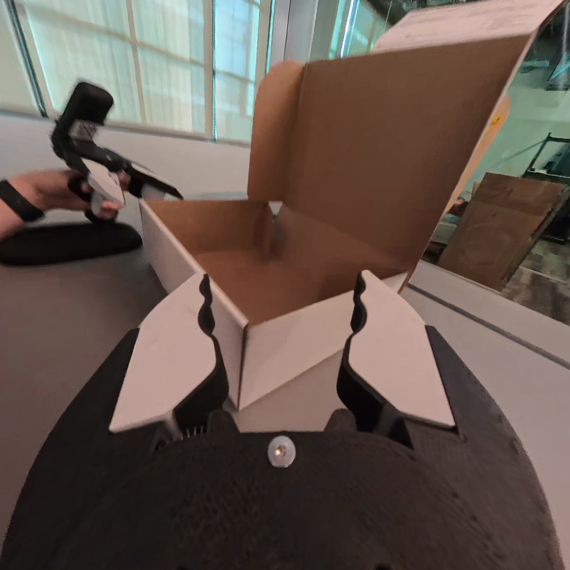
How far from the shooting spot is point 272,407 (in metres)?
0.226

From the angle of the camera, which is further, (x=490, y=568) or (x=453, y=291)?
(x=453, y=291)

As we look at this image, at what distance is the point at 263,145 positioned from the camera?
39.6 centimetres

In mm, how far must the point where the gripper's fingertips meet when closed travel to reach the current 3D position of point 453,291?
508

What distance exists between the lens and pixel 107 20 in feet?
6.519

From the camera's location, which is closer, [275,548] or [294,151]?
[275,548]

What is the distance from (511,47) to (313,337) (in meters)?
0.293

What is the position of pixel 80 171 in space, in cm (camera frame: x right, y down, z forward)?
(-27.0, -15.0, 31.6)

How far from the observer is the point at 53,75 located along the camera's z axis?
1.917 m

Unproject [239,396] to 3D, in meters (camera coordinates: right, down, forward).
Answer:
(-0.039, 0.094, 0.202)

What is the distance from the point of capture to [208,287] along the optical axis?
4.78 inches

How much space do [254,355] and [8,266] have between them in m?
0.409

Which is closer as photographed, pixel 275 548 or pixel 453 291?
pixel 275 548

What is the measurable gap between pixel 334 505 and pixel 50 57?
3.173m

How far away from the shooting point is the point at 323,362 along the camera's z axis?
0.282m

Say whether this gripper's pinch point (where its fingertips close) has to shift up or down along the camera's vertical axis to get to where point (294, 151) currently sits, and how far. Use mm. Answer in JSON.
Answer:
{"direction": "up", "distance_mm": 222}

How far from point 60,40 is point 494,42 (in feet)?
10.060

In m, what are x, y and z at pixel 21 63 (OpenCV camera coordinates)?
(-1.972, -1.654, 1.790)

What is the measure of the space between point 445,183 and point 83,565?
1.076 feet

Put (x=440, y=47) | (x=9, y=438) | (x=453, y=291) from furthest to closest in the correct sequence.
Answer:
(x=453, y=291) > (x=440, y=47) > (x=9, y=438)

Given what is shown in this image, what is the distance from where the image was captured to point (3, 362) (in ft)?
0.725

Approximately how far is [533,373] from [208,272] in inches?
19.45

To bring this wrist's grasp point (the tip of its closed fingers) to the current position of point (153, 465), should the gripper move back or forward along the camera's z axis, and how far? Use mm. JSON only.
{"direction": "back", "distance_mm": 96}

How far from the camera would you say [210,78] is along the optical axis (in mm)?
2669

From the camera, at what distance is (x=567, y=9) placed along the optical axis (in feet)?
9.629

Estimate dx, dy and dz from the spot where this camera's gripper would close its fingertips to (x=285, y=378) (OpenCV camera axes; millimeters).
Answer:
(2, 101, 96)

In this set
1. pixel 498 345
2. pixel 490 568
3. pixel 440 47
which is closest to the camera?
pixel 490 568
